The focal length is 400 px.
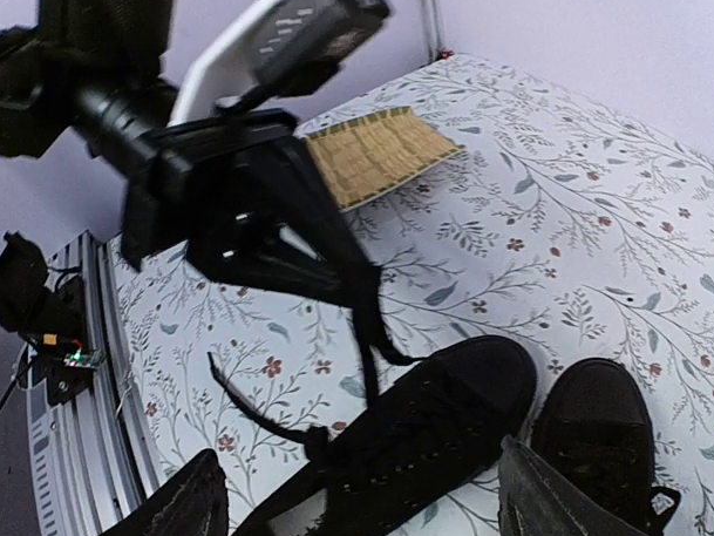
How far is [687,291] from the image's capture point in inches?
10.99

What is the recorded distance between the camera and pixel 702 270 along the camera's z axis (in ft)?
0.940

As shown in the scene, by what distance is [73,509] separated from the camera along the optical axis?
263 millimetres

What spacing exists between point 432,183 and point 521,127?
166 mm

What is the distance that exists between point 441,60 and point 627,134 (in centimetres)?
37.3

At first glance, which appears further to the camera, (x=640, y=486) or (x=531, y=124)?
(x=531, y=124)

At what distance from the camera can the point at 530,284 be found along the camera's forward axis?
0.330m

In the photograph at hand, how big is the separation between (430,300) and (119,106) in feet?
0.909

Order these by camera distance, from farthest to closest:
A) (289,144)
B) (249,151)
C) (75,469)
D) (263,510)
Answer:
(75,469)
(263,510)
(289,144)
(249,151)

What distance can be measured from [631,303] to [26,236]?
808 mm

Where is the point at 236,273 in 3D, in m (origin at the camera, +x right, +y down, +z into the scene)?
(-0.054, 0.003, 0.175)

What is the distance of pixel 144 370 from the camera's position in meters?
0.357

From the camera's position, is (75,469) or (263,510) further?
(75,469)

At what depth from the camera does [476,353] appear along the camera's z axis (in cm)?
26.0

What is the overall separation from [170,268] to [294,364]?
0.224 meters

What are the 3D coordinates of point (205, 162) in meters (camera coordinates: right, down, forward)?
(-0.054, -0.038, 0.133)

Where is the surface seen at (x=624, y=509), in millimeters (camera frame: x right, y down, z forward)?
(155, 141, 166)

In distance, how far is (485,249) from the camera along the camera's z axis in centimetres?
36.4

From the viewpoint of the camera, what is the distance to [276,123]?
18.9 centimetres

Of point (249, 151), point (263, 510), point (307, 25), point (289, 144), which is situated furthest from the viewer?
point (263, 510)

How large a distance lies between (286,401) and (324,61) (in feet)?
0.847

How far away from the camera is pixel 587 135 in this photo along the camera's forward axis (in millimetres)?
444

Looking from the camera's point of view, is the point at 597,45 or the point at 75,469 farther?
the point at 597,45
